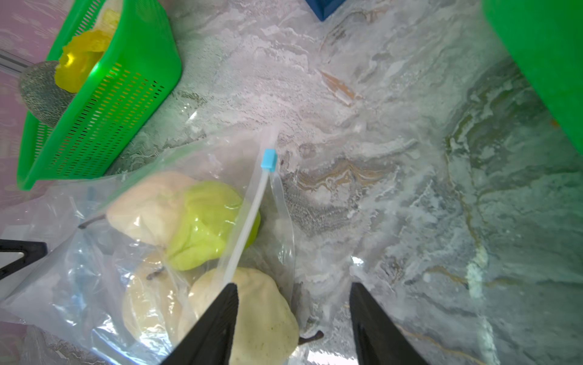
For horizontal centring in the image, the green basket at x=134, y=76 has to move to the right.
Direction to move the gripper sideways, toward the green fruit at x=213, y=203: left.
The way the green fruit at x=213, y=203 must go, vertically in the frame, to land at the green basket at x=134, y=76 is up.
versus the green basket at x=134, y=76, the green fruit at x=213, y=203 in camera depth: closer
